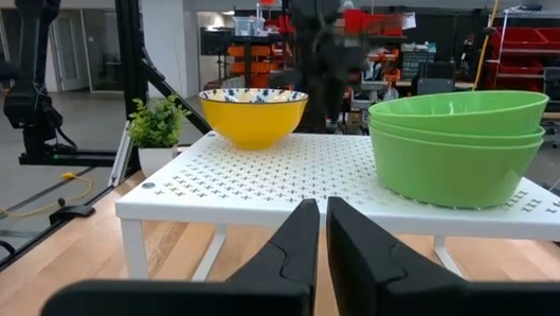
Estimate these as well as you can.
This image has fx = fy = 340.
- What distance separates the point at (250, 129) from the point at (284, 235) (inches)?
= 11.6
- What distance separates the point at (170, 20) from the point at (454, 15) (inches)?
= 148.9
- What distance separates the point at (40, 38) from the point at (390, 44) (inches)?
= 87.1
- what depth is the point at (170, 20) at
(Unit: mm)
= 4535
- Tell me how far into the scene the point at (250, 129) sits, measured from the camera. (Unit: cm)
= 36.4
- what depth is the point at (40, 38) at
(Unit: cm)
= 77.9
